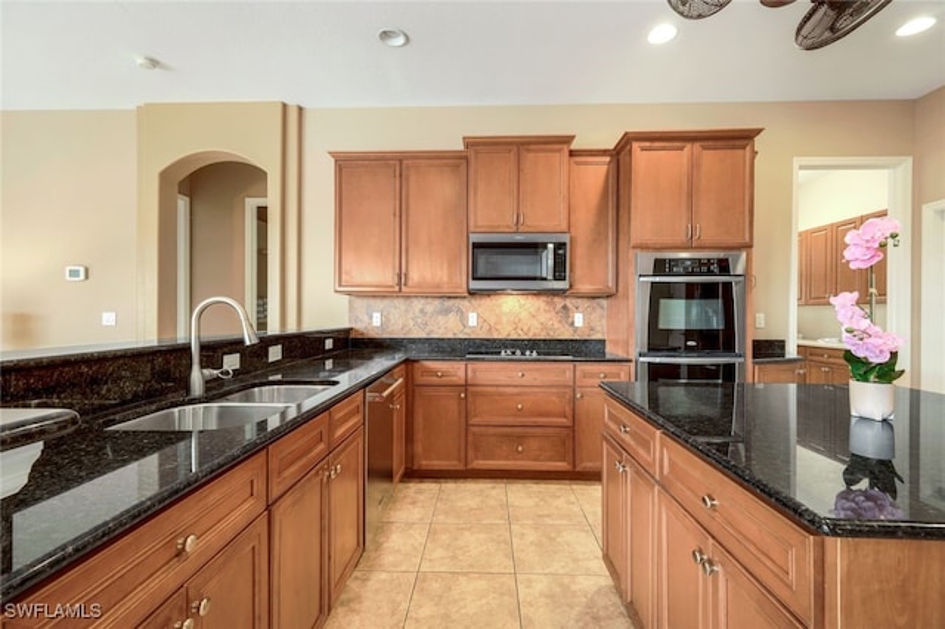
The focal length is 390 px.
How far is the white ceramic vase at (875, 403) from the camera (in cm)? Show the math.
Edges: (849, 400), (895, 400)
Actual size ≈ 13.2 cm
Size in pixels = 895 - 849 = 46 px
Distance from the camera = focal length · actual size / size in pixels = 390 · 13.2 / 46 = 111.9 cm
